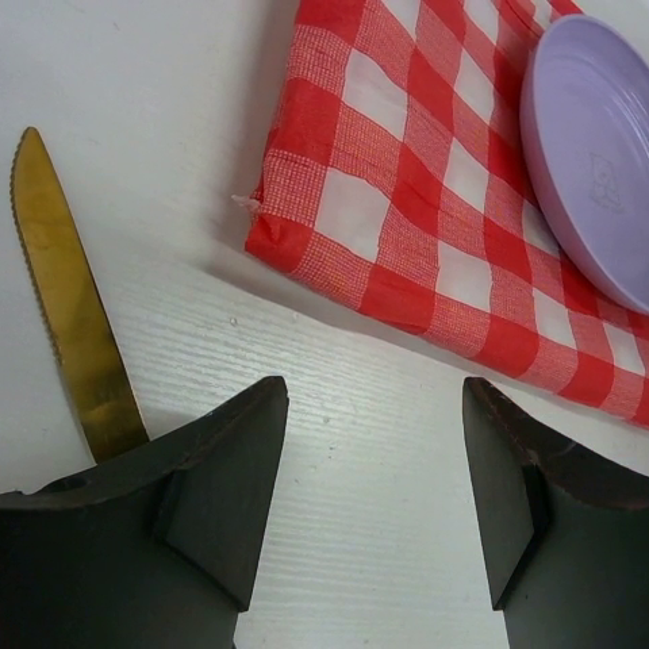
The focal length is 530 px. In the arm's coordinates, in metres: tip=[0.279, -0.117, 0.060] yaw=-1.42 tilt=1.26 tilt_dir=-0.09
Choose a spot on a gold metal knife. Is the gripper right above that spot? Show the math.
Gold metal knife: at (68, 298)
Spot straight below the gripper: (294, 413)
Gap right in the picture ≈ -0.077 m
Gap up in the picture ≈ 0.028 m
Picture right, in the arm's axes = (cos(yaw), sin(yaw)) = (cos(-1.42), sin(-1.42)) = (0.150, -0.989)
Picture up, in the arm's axes = (-sin(yaw), cos(yaw)) = (0.989, 0.150)
Move = gap right × picture right + gap up × picture up = -0.077 × (0.150, -0.989) + 0.028 × (0.989, 0.150) = (0.016, 0.080) m
Goal = tip + move = (0.279, -0.117) + (0.016, 0.080) = (0.295, -0.037) m
Length of the move = √(0.016² + 0.080²) = 0.082 m
Lined up (within 0.02 m)? 0.082 ≥ 0.02, so no
